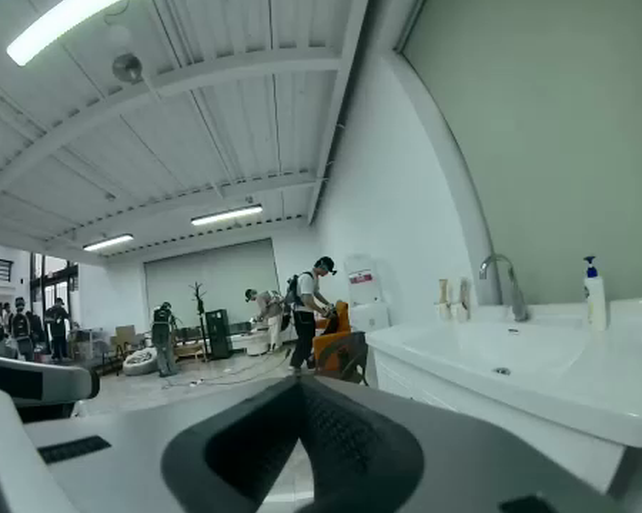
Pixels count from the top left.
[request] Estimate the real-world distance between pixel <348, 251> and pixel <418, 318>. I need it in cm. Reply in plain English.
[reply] Pixel <418, 318> lies at a distance from pixel <348, 251> of about 155 centimeters.
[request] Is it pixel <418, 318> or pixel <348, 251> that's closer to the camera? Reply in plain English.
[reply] Between pixel <418, 318> and pixel <348, 251>, the one that comes first in depth is pixel <418, 318>.
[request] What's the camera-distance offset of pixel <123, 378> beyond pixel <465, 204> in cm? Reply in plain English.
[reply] How much farther pixel <123, 378> is than pixel <465, 204> from the camera: 165 centimeters.
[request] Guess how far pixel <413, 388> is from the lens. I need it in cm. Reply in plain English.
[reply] The distance from the camera to pixel <413, 388> is 67 centimeters.
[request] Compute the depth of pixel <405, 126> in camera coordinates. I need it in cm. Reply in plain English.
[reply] The distance between the lens and pixel <405, 126> is 122 centimeters.
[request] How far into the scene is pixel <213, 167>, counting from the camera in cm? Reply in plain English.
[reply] The distance from the camera to pixel <213, 167> is 258 centimeters.
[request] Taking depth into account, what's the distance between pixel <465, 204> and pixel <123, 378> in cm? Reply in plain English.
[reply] The distance from pixel <465, 204> to pixel <123, 378> is 520 centimeters.
